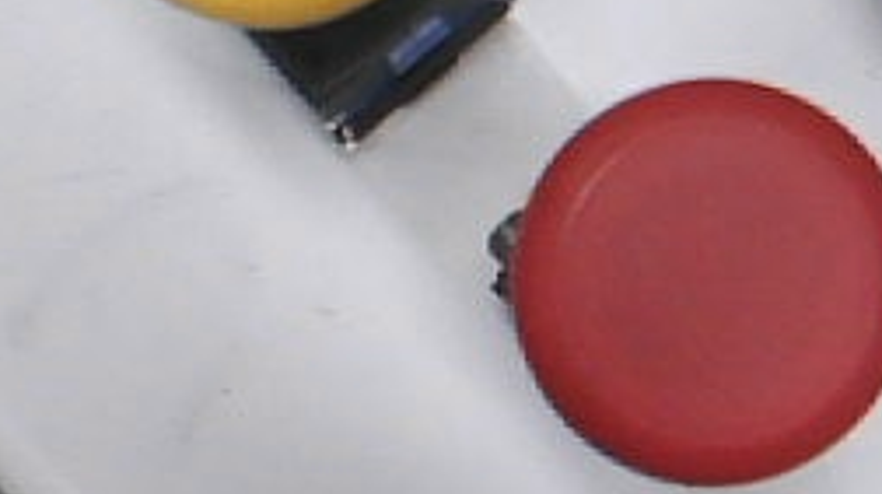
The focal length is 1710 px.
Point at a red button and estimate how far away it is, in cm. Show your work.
Position in the image: (715, 250)
Opposite edges: (573, 423), (855, 140)
Apparent span = sqrt((855 - 573)**2 + (423 - 140)**2) = 400 px
Physical span ~ 3.8 cm
Depth = focal length * physical span / apparent span = 1710 * 3.8 / 400 = 16.2 cm
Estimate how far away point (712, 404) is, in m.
0.161
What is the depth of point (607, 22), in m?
0.233
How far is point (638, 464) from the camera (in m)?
0.162
